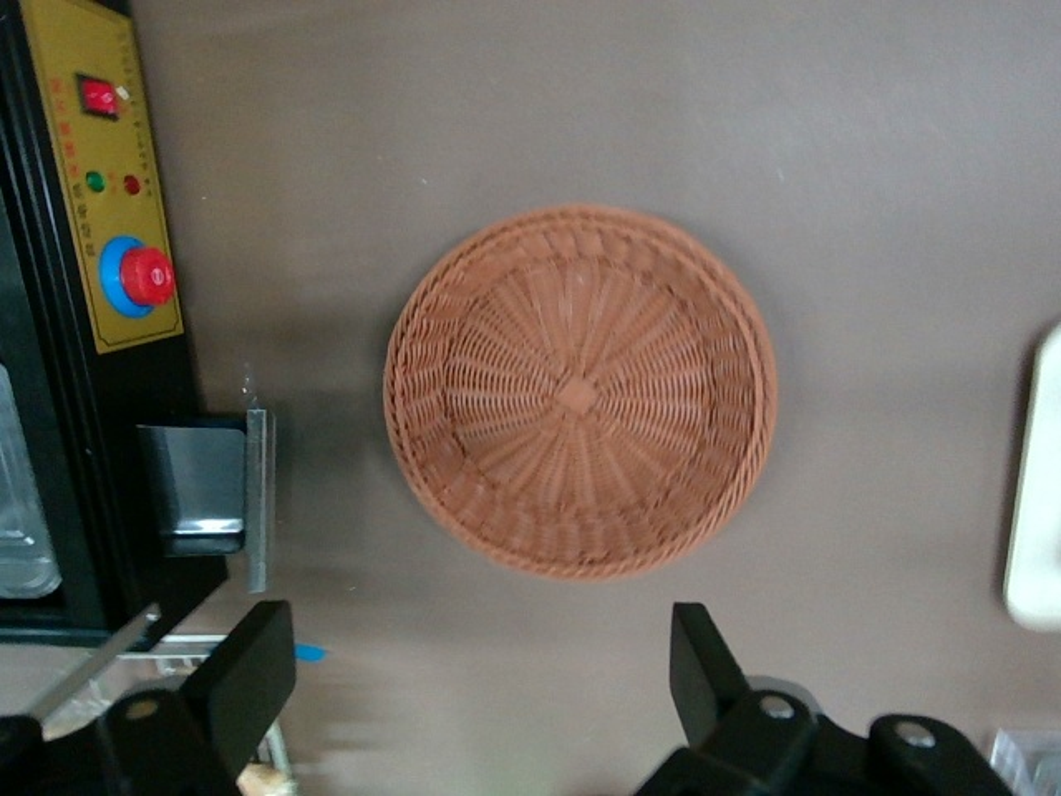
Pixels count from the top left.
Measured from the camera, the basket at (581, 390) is 51.9cm away.
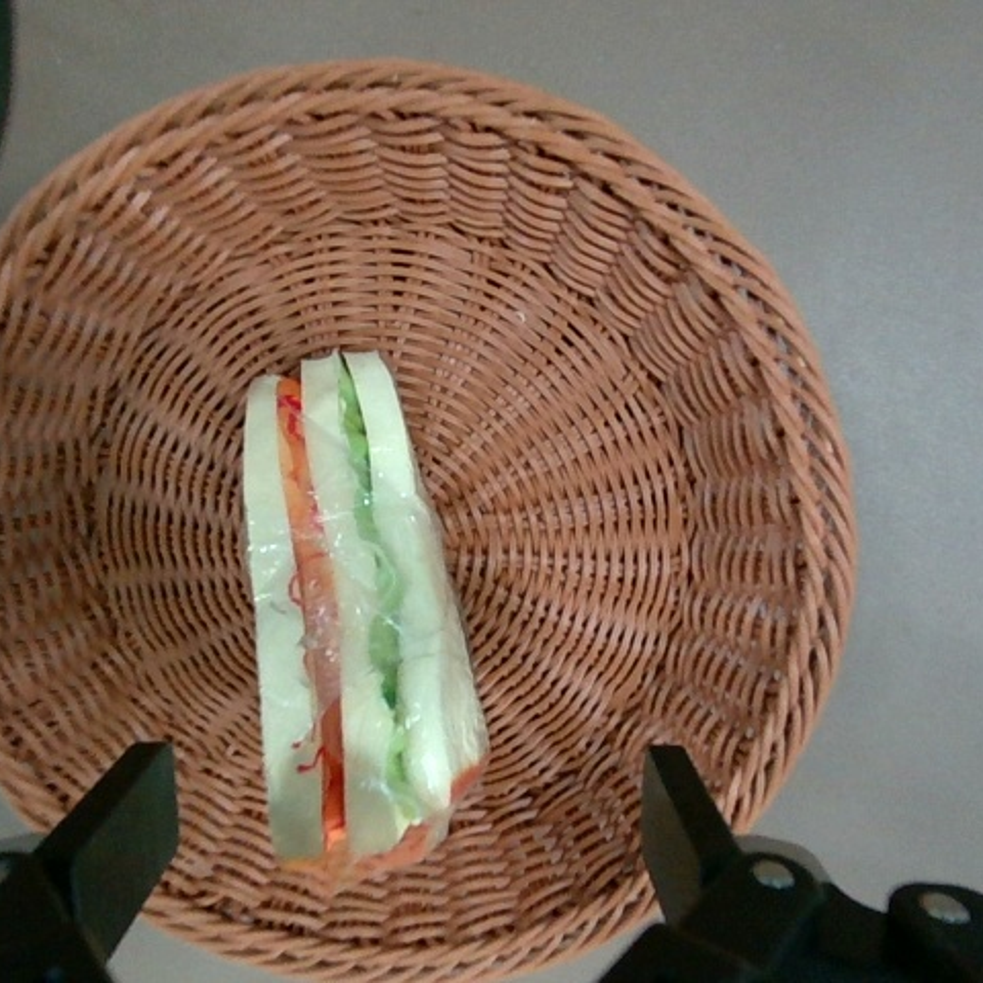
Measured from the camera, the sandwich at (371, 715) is 19.1cm away.
